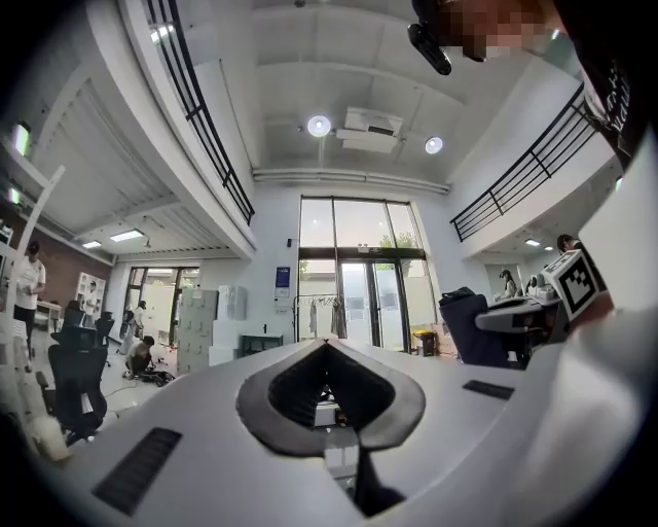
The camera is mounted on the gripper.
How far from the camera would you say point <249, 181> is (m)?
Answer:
3.44 meters
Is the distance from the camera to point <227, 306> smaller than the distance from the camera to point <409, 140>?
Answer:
Yes
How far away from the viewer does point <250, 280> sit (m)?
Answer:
3.05 meters
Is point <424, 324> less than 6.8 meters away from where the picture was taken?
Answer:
Yes
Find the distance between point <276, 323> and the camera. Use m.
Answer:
2.82 meters
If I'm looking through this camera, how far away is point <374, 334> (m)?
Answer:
3.11 meters
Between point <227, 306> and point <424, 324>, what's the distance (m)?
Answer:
4.27 meters
